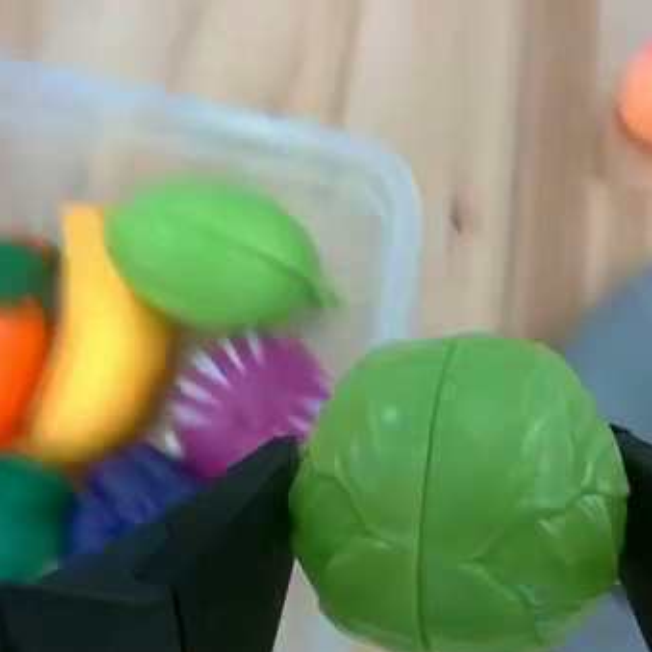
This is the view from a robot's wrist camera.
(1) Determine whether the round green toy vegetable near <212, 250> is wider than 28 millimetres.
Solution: yes
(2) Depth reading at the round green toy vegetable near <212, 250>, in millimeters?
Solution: 190
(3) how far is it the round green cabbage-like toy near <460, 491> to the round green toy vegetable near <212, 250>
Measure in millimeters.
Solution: 137
